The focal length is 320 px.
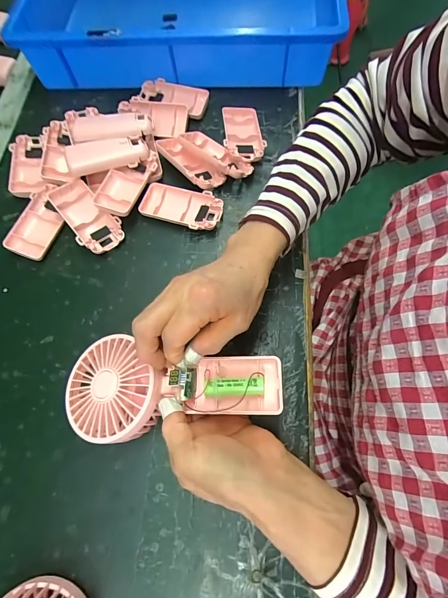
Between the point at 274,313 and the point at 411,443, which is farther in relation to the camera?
the point at 274,313

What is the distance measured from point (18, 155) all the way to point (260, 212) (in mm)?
343

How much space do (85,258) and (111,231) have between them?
43 millimetres

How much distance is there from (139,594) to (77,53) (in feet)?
1.964

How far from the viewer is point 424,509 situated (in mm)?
184

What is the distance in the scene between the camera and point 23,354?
335mm

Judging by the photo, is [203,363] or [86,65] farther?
[86,65]

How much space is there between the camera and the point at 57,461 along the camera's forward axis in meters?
0.297

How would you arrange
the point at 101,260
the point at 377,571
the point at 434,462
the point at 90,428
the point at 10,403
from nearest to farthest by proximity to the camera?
1. the point at 434,462
2. the point at 377,571
3. the point at 90,428
4. the point at 10,403
5. the point at 101,260

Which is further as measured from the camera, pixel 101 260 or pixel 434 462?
pixel 101 260

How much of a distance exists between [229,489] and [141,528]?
5.08 inches

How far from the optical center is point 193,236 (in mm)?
380

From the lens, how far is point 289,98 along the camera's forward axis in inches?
18.05

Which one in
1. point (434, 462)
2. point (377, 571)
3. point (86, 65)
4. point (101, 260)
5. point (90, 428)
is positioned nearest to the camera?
point (434, 462)

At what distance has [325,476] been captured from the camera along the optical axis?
34.4 centimetres

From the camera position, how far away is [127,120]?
0.392m

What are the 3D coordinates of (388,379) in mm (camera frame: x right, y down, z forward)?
(106, 52, 208)

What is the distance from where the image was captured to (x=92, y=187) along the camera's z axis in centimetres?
40.0

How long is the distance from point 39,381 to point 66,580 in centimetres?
16.9

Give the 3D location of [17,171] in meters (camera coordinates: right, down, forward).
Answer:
(-0.259, -0.160, 0.405)

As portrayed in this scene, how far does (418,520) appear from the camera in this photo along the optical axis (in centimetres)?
18.6

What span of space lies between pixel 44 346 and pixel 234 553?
10.39 inches

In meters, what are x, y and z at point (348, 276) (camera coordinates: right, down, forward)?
(0.156, -0.028, 0.403)
